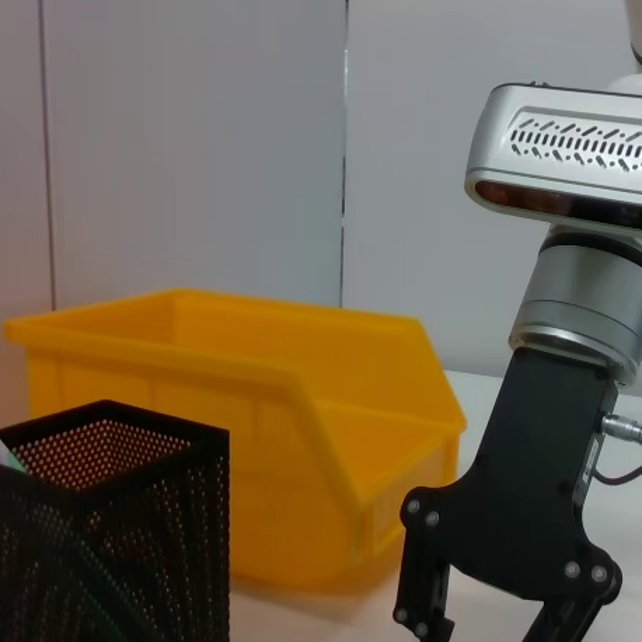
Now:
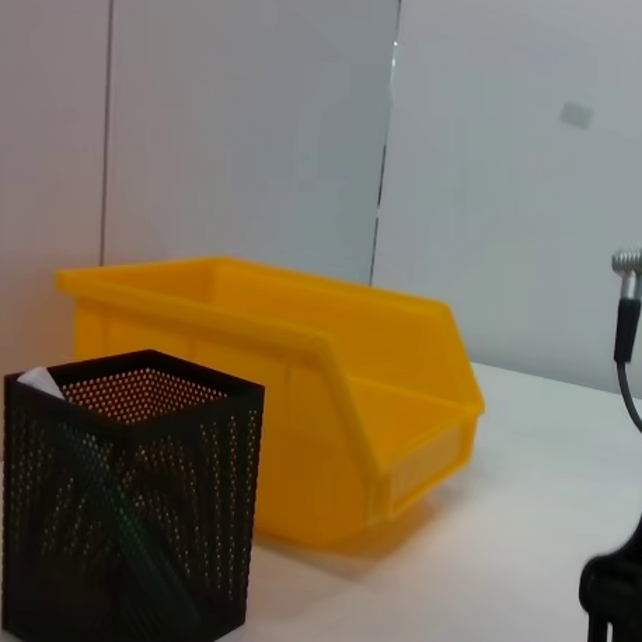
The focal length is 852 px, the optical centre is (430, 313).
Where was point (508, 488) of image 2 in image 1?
hidden
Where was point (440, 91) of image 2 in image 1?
[396, 98]
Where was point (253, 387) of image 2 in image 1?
[216, 432]
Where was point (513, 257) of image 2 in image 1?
[484, 261]
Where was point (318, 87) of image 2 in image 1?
[270, 104]
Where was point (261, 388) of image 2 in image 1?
[225, 433]
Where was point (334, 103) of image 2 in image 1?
[287, 118]
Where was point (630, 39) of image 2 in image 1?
[583, 32]
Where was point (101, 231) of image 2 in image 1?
[51, 273]
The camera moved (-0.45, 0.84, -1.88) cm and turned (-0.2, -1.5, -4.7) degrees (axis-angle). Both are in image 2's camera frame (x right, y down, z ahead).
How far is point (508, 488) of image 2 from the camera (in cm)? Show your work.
In image 1: hidden, so can't triangulate
Estimated depth ≈ 57.4 cm
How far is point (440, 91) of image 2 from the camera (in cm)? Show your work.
In image 1: (396, 98)
Lens distortion: small
Corrected for the turn = (396, 98) rotated by (0.2, 1.5, 4.7) degrees = (436, 94)
Shift in x = 436 - 440 = -4 px, too small to triangulate
Estimated depth ≈ 89.9 cm
